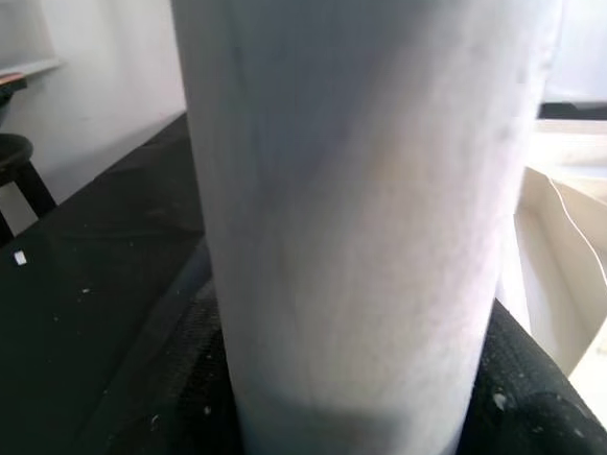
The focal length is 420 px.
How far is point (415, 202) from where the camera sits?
0.166ft

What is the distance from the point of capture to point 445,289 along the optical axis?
0.175 ft

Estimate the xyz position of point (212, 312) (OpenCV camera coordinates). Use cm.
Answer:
(-1.5, 1.4, 7.1)

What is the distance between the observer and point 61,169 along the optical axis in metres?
0.91

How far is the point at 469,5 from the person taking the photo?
0.04 meters

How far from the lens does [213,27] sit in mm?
47

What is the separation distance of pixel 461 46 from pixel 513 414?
47 mm

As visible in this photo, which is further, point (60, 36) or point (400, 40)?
point (60, 36)

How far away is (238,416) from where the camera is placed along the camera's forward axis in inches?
2.52

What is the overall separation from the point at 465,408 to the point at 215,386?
3.6 centimetres

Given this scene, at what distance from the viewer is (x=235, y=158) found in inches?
2.09

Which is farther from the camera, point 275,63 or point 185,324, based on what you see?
point 185,324

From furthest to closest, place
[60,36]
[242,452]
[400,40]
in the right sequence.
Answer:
[60,36], [242,452], [400,40]

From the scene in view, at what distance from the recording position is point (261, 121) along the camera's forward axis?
1.96 inches

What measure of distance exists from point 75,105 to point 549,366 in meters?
0.95

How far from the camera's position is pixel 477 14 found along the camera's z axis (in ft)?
0.14

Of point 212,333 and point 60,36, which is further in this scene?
point 60,36

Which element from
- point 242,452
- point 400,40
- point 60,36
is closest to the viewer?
point 400,40

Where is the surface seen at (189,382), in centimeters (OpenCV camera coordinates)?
(-1.6, 2.2, 6.0)

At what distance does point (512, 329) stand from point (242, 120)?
5.1cm

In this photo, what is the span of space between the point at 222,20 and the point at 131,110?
87.2 cm

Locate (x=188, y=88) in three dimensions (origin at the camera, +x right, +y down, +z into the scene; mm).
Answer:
(-15, -18, 55)

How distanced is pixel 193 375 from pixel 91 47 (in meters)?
0.88
